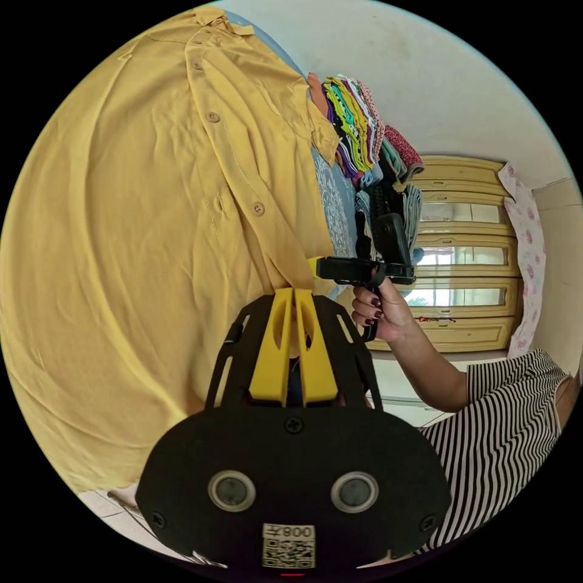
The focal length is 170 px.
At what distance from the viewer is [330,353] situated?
7.8cm

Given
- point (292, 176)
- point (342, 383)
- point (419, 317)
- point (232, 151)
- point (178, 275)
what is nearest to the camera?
point (342, 383)

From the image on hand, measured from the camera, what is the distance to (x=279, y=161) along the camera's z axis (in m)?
0.253

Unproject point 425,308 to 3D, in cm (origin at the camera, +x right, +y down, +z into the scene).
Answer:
(158.1, 13.4, 167.8)

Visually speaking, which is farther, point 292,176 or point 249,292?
point 292,176

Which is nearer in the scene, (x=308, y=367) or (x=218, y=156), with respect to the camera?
(x=308, y=367)

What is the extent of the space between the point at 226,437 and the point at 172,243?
157 millimetres

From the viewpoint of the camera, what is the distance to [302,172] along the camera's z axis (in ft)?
1.059

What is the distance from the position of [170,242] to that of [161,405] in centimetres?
14.6

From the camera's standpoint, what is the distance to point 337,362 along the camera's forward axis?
0.073m

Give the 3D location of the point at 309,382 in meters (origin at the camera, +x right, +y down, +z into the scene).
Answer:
(0.007, 0.036, 0.066)

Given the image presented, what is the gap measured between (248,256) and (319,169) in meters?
0.492

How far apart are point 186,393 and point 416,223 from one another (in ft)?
4.462

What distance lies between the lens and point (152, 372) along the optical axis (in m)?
0.103

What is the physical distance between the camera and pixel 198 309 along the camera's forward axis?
0.151m

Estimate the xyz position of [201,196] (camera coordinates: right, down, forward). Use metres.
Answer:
(-0.099, -0.108, 0.149)

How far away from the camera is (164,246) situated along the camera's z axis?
0.400 feet

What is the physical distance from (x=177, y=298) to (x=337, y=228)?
0.613m

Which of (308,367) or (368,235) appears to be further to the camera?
(368,235)

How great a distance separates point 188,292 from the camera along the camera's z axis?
14.4 cm

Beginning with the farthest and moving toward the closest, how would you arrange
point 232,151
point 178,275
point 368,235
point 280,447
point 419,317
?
1. point 419,317
2. point 368,235
3. point 232,151
4. point 178,275
5. point 280,447

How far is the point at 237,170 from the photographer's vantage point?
0.180m

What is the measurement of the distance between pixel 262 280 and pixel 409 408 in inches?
118.65
